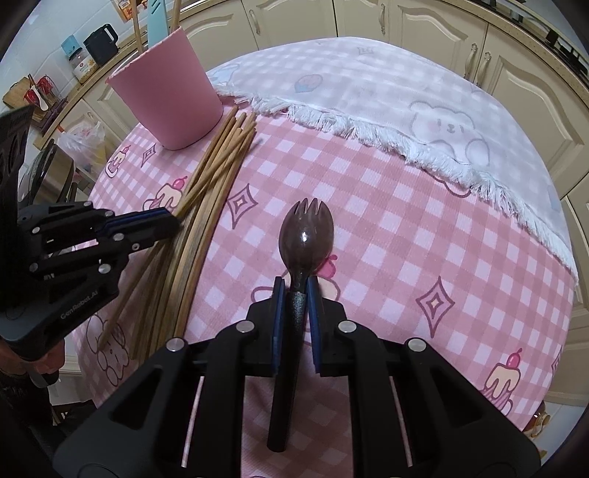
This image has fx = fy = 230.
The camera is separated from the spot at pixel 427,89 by 171 millimeters.
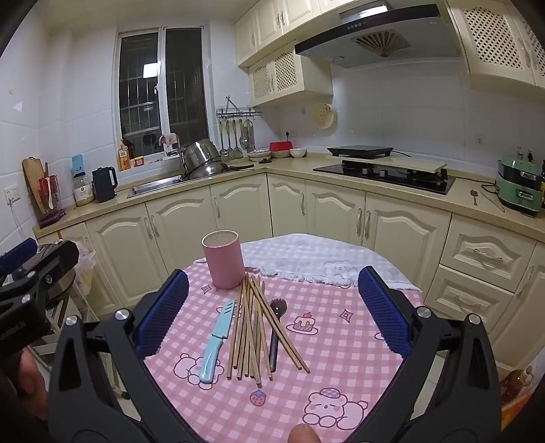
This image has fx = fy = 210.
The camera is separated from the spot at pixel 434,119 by 890 millimeters.
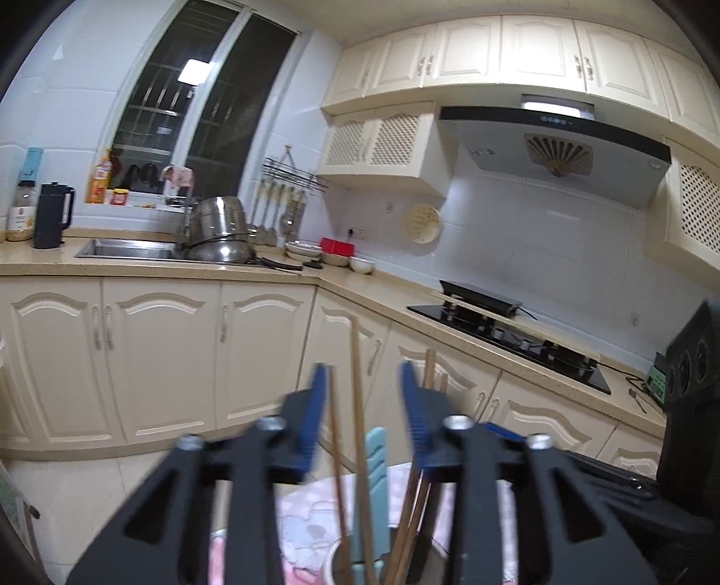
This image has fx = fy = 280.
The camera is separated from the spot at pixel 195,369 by 856 millimeters.
